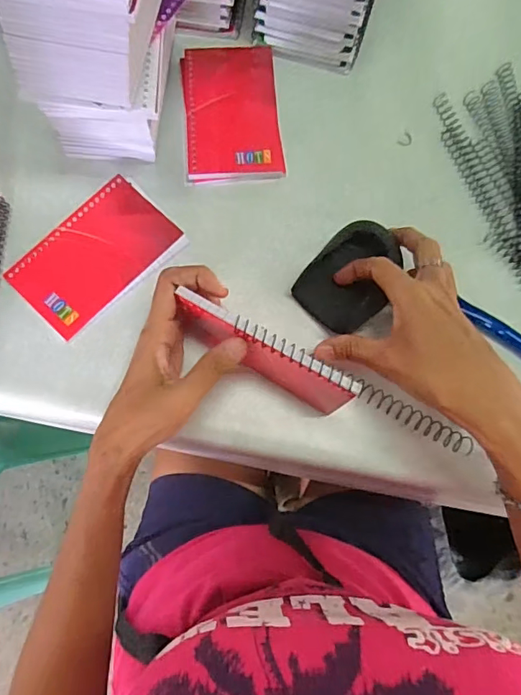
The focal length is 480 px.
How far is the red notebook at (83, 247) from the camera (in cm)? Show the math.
Edges: (33, 309), (152, 203)
Physical span ~ 13.4 cm
Span in pixels = sqrt((152 - 33)**2 + (309 - 203)**2) = 159 px
Distance from the camera = focal length * physical span / span in pixels = 480 * 13.4 / 159 = 40.5 cm
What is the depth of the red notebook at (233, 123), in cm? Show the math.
Edges: (233, 47), (233, 181)
Physical span ~ 11.9 cm
Span in pixels = 181 - 47 = 134 px
Distance from the camera = focal length * physical span / span in pixels = 480 * 11.9 / 134 = 42.6 cm
